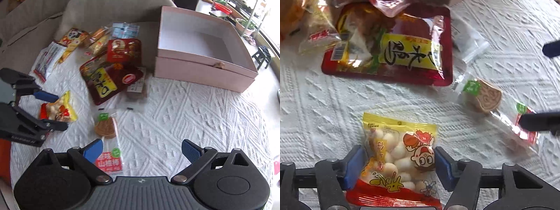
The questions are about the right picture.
**Question:** Actual length of the yellow label seen at 393,47, please. Answer in a sentence.
**Answer:** Along its longest axis, the yellow label seen at 393,47 measures 51 millimetres.

**Question:** The yellow label seen at 393,47 or the white textured cloth seen at 519,30, which one's closer? Answer in a sentence.
**Answer:** The nearer to the camera, of the white textured cloth seen at 519,30 and the yellow label seen at 393,47, is the yellow label.

**Question:** Distance, the yellow label seen at 393,47 to the white textured cloth seen at 519,30? Answer in a sentence.
**Answer:** Taking depth into account, the yellow label seen at 393,47 and the white textured cloth seen at 519,30 are 187 millimetres apart.

